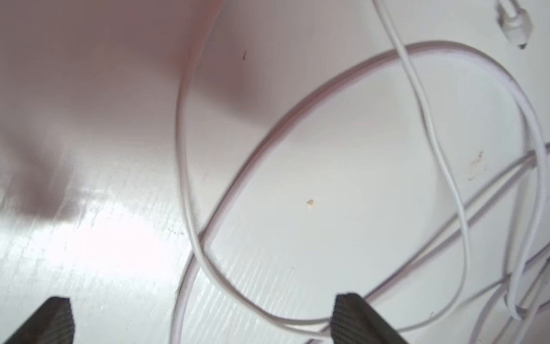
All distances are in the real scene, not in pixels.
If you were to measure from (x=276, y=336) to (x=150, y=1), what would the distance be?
15.7 centimetres

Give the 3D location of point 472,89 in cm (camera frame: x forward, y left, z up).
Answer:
(18.0, -9.0, 3.8)

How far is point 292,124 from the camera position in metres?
0.138

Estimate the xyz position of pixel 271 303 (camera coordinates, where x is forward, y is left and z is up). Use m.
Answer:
(0.174, 0.004, -0.056)

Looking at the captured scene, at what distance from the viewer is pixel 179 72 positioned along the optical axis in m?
0.108

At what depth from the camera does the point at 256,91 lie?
0.125 m

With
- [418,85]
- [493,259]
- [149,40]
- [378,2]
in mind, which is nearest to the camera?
[149,40]

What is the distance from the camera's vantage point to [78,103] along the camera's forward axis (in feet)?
0.314

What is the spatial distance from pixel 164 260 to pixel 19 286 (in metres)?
0.051

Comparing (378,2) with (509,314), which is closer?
(378,2)

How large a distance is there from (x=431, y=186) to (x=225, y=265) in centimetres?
11.2

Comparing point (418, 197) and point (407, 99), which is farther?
point (418, 197)

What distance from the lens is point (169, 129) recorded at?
0.375ft

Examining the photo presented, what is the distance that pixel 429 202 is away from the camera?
19.9 centimetres

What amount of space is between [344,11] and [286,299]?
124 mm

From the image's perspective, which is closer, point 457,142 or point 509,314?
point 457,142

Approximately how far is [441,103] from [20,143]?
174 mm

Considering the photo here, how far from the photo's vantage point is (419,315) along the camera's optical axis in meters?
0.238

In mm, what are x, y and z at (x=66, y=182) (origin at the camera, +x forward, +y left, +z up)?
(104, 69, -4)

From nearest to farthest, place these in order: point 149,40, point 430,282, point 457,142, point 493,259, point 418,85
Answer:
1. point 149,40
2. point 418,85
3. point 457,142
4. point 430,282
5. point 493,259

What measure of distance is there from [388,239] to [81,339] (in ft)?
0.486

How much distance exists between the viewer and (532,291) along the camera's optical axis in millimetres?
294

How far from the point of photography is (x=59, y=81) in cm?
9.0
